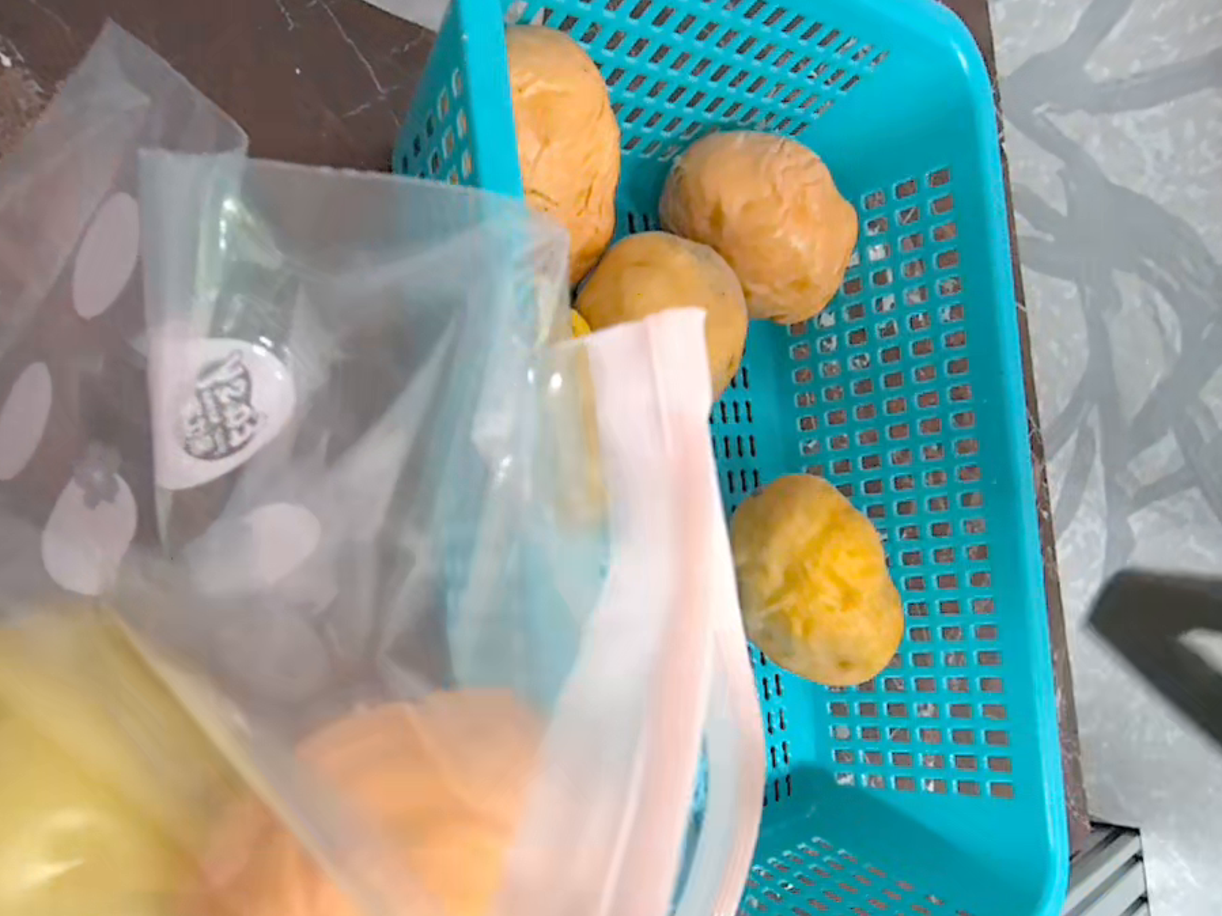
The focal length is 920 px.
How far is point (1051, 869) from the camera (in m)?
0.377
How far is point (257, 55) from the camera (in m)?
0.297
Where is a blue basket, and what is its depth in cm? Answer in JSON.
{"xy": [741, 23], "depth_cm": 32.0}
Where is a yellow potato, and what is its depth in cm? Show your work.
Location: (814, 567)
Edges: (796, 474), (836, 686)
Size in the image = sqrt((836 - 796)^2 + (686 - 474)^2) = 216 px
True size: about 8.5 cm
Depth = focal length * true size / size in the image = 920 * 8.5 / 216 = 36.2 cm
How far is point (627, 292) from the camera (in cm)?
31.7
